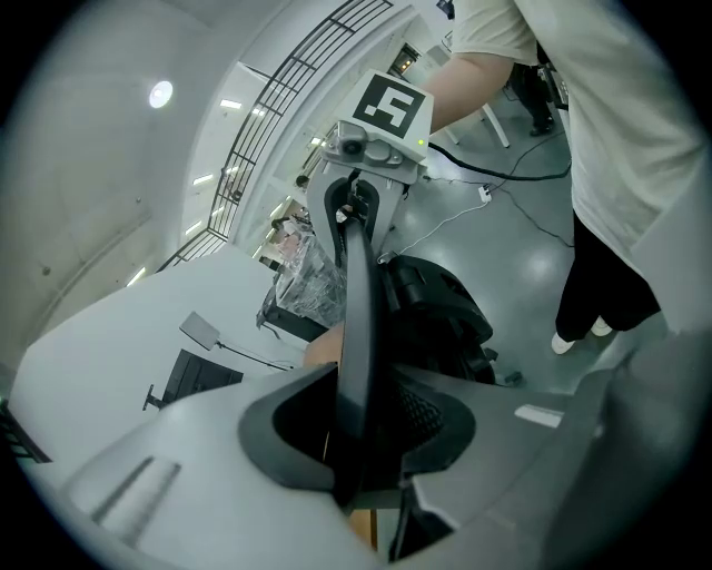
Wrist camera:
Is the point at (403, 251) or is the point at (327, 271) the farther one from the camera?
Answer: point at (403, 251)
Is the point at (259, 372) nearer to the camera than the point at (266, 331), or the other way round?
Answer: point at (259, 372)
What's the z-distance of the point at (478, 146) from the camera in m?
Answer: 1.58
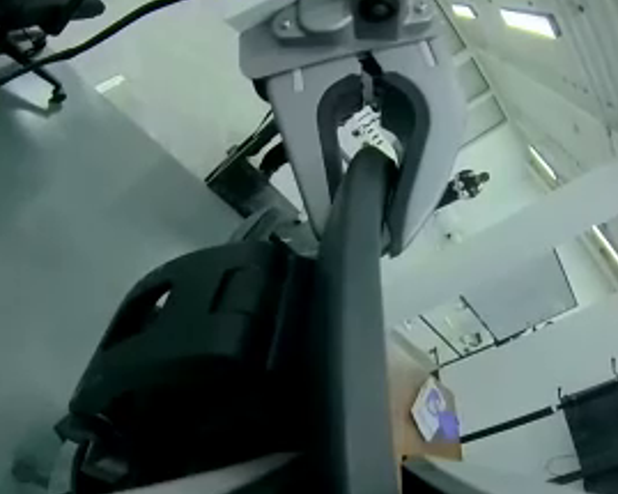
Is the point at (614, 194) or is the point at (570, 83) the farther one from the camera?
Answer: point at (570, 83)
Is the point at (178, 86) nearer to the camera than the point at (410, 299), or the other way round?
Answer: point at (410, 299)
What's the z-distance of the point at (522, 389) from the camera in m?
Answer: 1.93
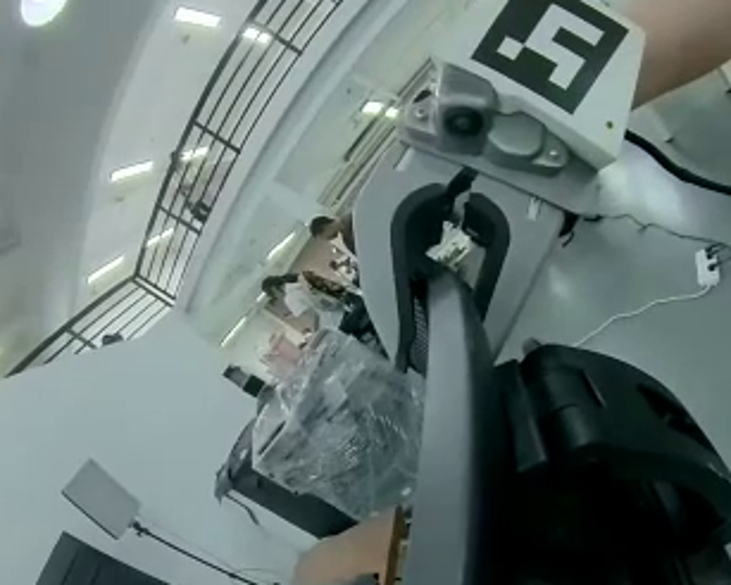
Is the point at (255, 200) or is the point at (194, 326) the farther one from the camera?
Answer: point at (194, 326)
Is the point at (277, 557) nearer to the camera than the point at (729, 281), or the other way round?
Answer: point at (729, 281)
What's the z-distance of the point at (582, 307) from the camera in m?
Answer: 1.82
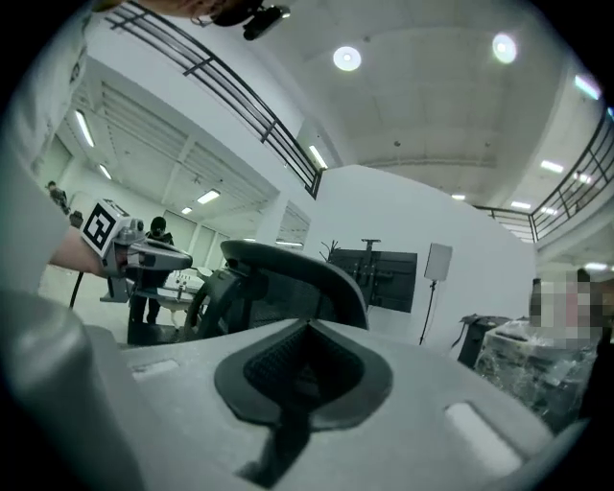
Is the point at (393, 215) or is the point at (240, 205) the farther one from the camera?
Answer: point at (240, 205)
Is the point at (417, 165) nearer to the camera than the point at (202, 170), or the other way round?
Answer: point at (202, 170)
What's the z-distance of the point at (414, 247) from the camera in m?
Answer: 1.70
